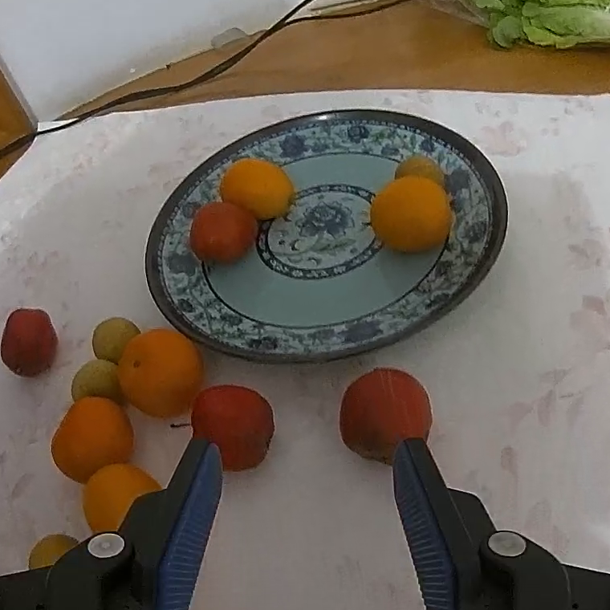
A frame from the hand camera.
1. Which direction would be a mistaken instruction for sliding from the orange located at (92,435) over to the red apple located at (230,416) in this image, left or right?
left
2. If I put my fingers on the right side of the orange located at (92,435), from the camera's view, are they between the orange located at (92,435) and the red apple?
yes
